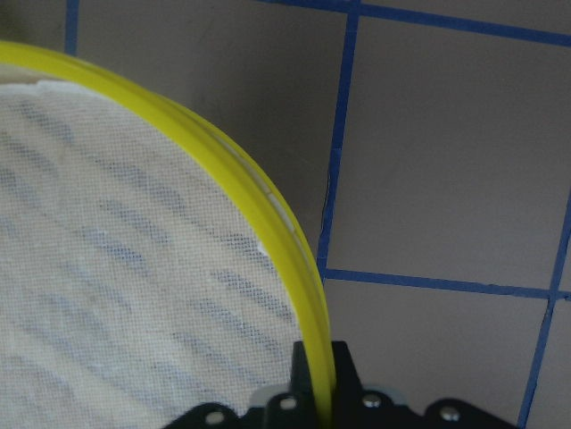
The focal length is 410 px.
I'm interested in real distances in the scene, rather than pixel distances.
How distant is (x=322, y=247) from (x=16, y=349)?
272 mm

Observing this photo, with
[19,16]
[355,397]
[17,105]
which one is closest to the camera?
[355,397]

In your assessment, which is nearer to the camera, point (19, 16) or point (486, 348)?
point (19, 16)

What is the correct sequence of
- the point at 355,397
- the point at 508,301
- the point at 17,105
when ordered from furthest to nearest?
the point at 508,301, the point at 17,105, the point at 355,397

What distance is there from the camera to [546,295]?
415mm

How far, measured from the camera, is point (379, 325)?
0.411 m

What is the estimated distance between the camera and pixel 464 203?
0.393m

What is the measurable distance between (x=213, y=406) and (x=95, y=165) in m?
0.095

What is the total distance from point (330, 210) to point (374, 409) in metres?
0.284

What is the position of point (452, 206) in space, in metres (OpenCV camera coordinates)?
(0.154, -0.005, 0.393)

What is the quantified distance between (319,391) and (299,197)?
271 millimetres

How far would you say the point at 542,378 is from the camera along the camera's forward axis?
0.432 m

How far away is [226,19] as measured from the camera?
0.352 m

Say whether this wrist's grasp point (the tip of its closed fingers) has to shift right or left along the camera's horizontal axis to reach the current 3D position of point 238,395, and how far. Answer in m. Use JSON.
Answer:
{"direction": "left", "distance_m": 0.031}

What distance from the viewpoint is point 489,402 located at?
0.434m

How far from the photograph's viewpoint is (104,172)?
0.495 ft

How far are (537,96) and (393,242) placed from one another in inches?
7.41

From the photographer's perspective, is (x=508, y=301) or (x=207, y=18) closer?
(x=207, y=18)

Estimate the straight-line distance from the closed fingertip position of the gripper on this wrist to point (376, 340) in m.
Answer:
0.274

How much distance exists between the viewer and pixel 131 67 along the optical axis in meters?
0.355

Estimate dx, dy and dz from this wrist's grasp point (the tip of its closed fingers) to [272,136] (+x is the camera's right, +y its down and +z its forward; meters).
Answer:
(-0.027, -0.128, 0.212)

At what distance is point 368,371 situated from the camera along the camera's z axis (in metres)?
0.420

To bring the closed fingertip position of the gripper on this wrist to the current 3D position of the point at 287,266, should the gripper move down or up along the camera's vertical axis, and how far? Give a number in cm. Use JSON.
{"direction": "up", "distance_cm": 4.4}

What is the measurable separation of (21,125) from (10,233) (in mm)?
40

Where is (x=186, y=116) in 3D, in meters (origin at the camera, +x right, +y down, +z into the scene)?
(-0.031, -0.028, 0.122)

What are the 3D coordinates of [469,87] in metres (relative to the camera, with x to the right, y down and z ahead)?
(0.162, -0.113, 0.373)

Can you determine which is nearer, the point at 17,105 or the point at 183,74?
the point at 17,105
